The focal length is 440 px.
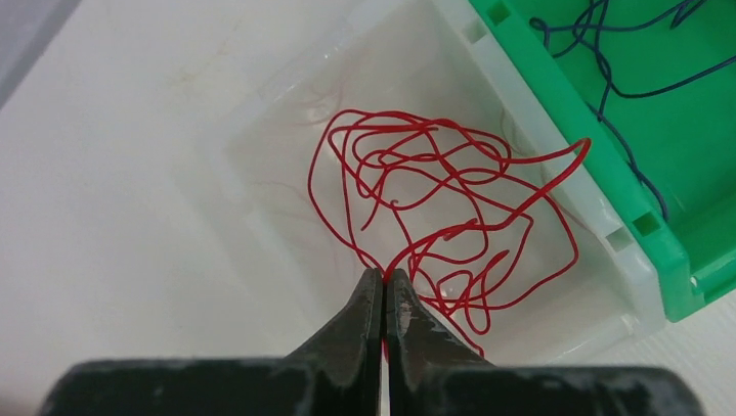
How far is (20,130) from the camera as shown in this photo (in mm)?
307

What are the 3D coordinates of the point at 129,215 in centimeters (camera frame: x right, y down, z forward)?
(-15.2, 0.5, 29.0)

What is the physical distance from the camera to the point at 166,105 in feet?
0.915

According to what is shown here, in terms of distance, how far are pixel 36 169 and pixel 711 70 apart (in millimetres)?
384

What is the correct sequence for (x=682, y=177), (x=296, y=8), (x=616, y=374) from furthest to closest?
1. (x=296, y=8)
2. (x=682, y=177)
3. (x=616, y=374)

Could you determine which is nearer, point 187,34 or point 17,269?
point 187,34

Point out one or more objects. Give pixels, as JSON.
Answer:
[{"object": "red wires", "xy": [428, 179]}]

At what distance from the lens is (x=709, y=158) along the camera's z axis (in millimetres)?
201

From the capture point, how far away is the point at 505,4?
0.151 m

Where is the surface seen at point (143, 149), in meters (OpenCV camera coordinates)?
(-0.140, -0.036, 0.285)

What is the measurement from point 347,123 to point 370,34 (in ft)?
0.252

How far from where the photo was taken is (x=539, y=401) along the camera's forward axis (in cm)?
3.0

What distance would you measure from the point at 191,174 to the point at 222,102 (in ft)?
0.157

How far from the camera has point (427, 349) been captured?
0.080 meters

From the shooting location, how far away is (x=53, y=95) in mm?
299

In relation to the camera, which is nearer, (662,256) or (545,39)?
(662,256)

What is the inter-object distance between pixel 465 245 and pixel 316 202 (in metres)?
0.086

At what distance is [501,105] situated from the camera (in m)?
0.160
